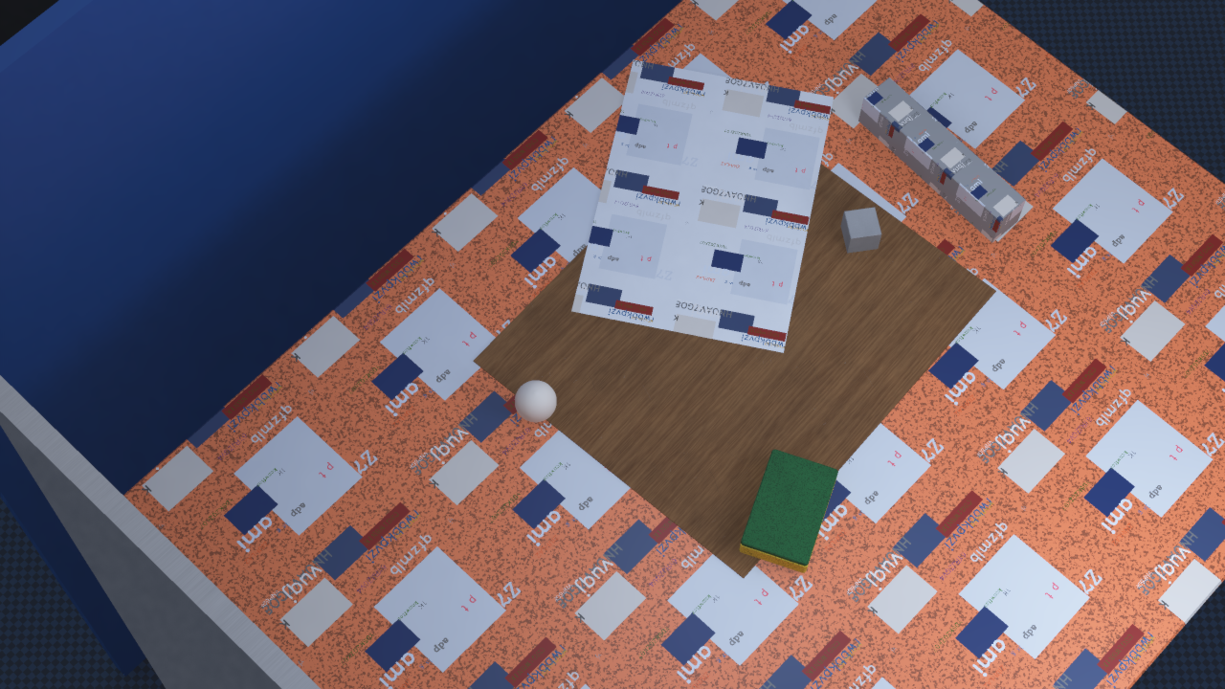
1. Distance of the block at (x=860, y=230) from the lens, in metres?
2.1
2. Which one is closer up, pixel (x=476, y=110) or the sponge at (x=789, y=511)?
sponge at (x=789, y=511)
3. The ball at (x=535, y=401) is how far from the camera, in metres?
2.0
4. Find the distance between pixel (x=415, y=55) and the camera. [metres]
2.3
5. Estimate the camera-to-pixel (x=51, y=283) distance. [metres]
2.0
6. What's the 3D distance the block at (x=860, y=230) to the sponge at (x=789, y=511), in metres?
0.3
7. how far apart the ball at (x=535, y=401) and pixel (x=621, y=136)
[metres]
0.3
